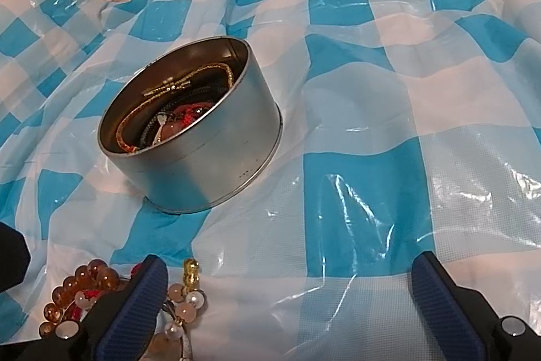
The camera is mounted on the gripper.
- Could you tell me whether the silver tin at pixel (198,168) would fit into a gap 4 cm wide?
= no
